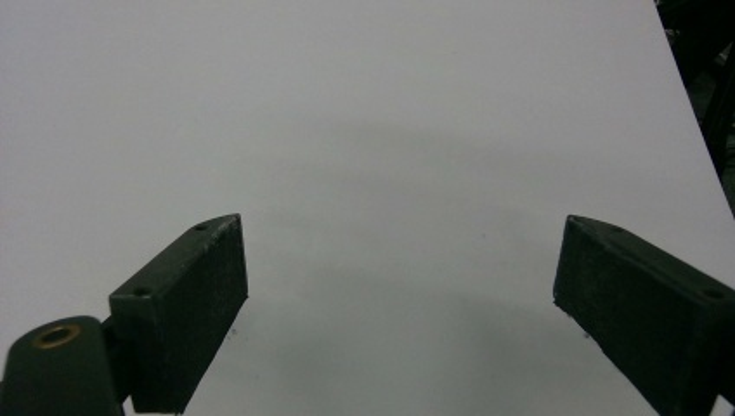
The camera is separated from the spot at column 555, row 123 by 16 centimeters.
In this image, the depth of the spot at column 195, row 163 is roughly 15 centimeters.
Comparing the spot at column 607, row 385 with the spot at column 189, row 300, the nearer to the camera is the spot at column 189, row 300.
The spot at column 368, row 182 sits 15 centimeters from the camera.
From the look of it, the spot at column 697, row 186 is 15 centimeters from the camera.
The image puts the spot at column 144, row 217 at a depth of 13 centimeters.
